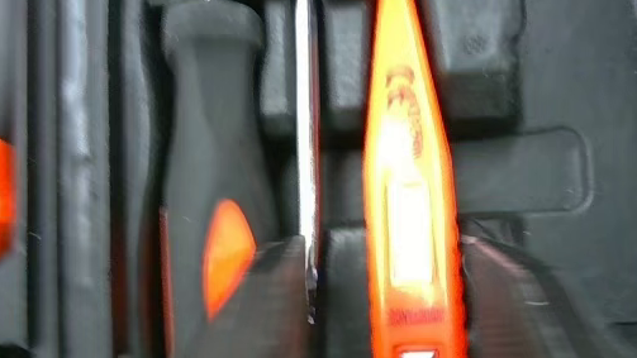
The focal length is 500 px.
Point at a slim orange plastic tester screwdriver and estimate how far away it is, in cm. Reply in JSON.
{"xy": [412, 242], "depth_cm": 9.7}
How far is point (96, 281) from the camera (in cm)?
10.6
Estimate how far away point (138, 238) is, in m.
0.108
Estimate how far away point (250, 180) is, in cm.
10.8
